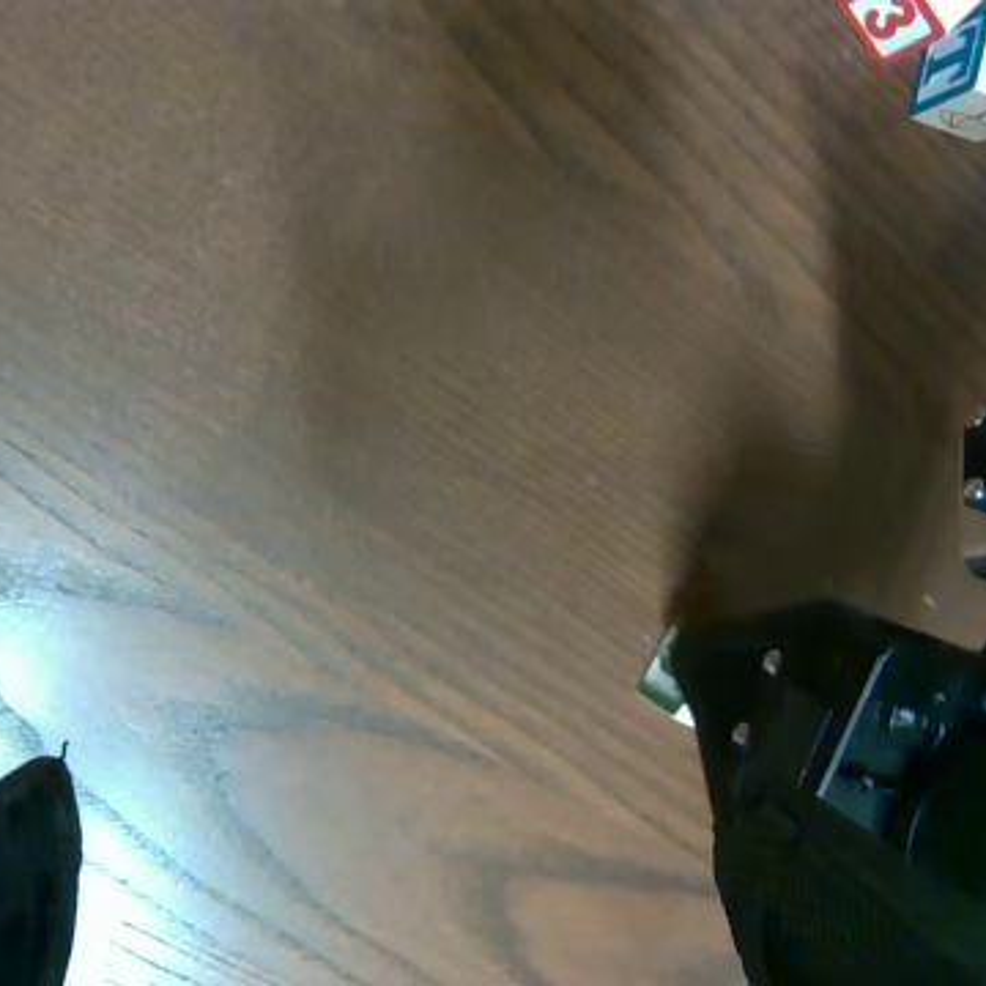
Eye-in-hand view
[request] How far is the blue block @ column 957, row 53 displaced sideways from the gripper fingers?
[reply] Right by 18.7cm.
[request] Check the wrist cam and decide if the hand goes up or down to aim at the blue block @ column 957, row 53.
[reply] Up.
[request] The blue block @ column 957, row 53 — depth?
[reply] Approximately 29.5cm.
